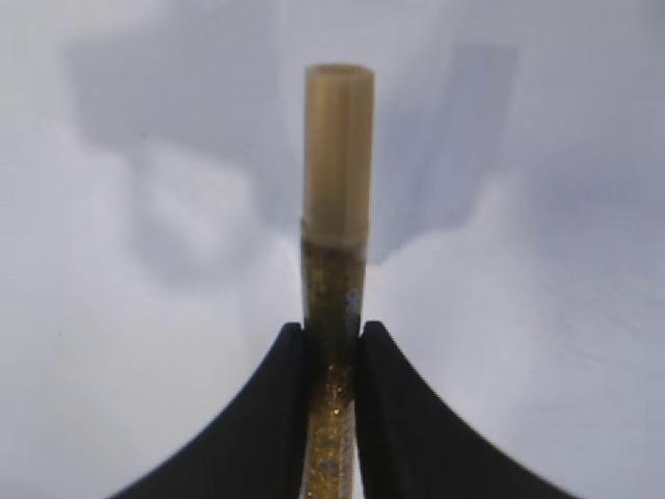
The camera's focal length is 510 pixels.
1. Please tell me the depth of pixel [386, 269] as seen from the camera.
(1) 6.9 cm
(2) 3.2 cm
(3) 1.5 cm
(4) 15.0 cm
4
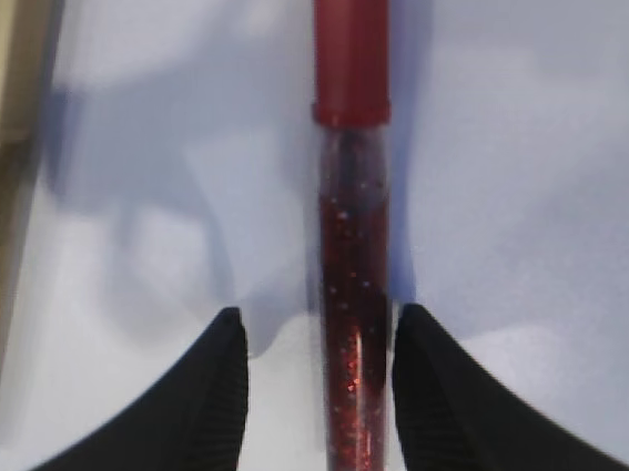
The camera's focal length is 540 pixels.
2. Please tell me the depth of pixel [120, 320] as seen from the camera.
(1) 8.2 cm
(2) 13.0 cm
2
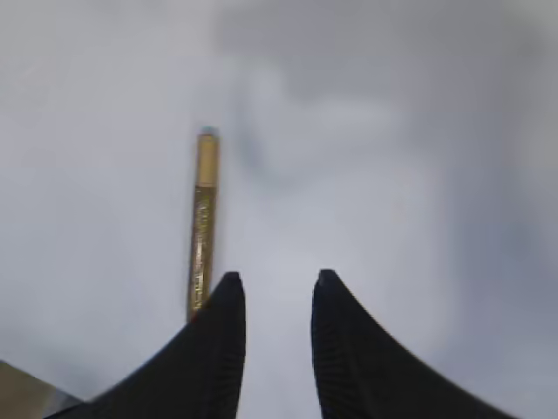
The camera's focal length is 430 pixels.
3. Please tell me the depth of pixel [432, 278] as seen from the camera.
(1) 62.3 cm
(2) 27.0 cm
(3) 41.0 cm
2
